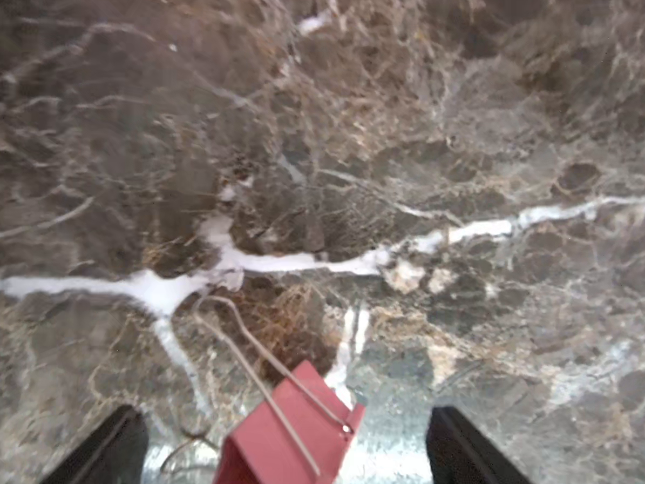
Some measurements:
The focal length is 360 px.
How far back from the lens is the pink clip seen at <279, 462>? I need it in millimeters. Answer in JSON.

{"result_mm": 94}

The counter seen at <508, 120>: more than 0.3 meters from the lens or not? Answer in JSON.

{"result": false}

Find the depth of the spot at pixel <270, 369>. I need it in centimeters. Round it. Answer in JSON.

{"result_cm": 13}

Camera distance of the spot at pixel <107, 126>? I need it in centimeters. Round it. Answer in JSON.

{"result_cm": 10}

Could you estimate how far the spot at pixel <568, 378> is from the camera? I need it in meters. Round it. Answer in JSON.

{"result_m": 0.16}

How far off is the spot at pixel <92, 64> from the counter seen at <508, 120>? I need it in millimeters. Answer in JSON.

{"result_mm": 137}

